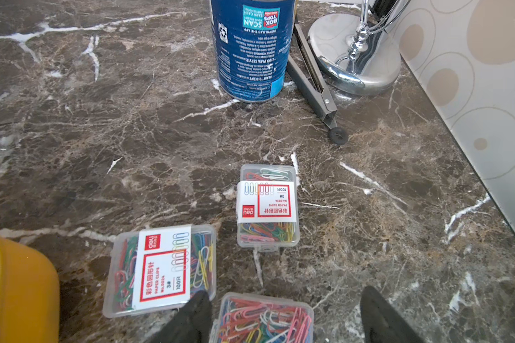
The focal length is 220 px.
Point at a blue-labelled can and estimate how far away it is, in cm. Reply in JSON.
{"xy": [253, 12], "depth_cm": 17.8}
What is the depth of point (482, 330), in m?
0.199
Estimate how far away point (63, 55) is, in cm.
24.1
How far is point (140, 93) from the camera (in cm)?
23.9
